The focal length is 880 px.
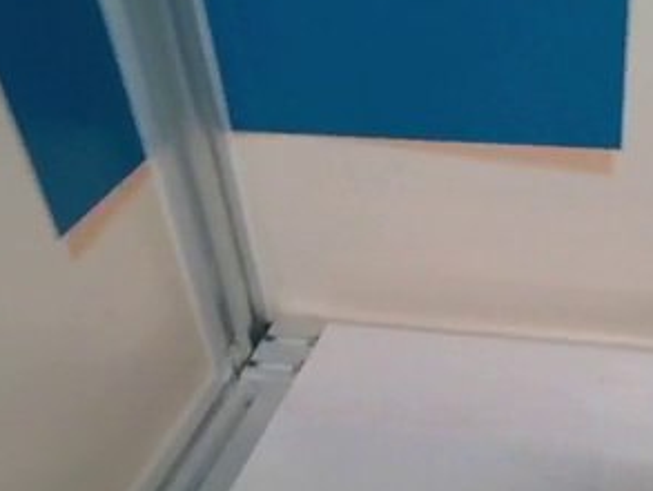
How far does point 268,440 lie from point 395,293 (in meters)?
0.15

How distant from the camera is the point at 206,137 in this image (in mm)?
591

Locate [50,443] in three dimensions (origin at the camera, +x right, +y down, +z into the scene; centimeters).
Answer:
(-14.9, 10.8, 49.4)

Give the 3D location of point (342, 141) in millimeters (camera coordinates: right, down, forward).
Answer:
(11, -64, 569)

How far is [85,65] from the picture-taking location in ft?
1.68

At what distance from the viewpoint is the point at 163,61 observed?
0.56m

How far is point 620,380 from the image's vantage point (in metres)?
0.52

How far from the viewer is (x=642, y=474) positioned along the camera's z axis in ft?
1.48

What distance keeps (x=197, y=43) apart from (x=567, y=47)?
22.2 centimetres

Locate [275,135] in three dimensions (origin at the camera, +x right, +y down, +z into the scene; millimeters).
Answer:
(-31, -69, 585)

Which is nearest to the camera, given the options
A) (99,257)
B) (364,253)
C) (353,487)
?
(353,487)

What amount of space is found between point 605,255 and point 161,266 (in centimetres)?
28.5

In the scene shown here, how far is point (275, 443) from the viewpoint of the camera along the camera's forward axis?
0.52m

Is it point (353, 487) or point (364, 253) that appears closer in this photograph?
point (353, 487)

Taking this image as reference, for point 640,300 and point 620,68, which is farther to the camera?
point 640,300

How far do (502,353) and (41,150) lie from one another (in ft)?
0.96

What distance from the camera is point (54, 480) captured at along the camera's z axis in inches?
19.55

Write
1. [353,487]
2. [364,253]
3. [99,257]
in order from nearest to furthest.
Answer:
[353,487] → [99,257] → [364,253]

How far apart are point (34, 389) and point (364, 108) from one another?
0.25 m

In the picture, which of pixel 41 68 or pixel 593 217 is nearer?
pixel 41 68

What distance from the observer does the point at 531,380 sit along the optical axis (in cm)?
53.3

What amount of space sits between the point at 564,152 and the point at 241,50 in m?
0.20

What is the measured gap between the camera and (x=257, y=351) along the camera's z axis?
631mm
